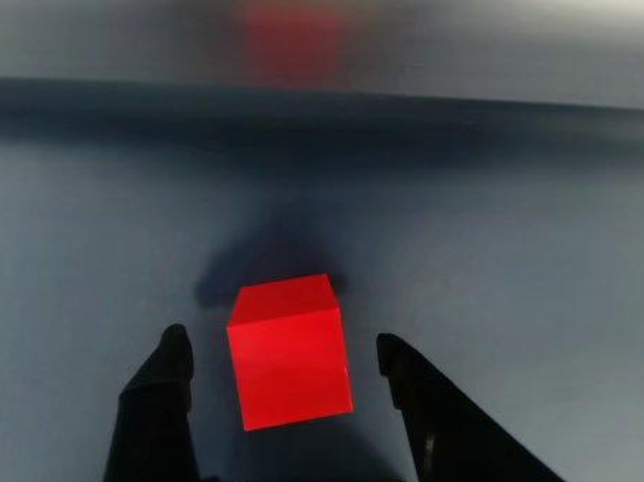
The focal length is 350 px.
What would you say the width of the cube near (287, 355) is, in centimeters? 3.3 centimeters.
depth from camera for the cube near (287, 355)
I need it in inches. 4.1 inches.
